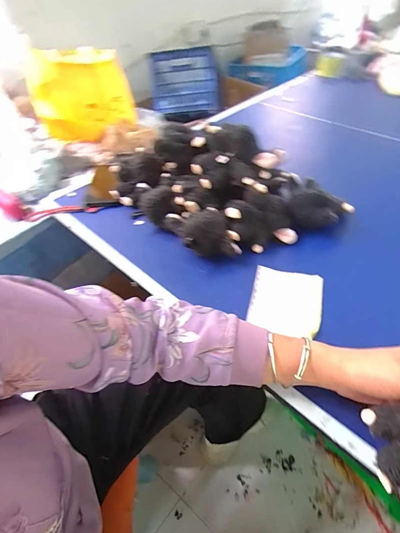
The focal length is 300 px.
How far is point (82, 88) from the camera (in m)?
0.734
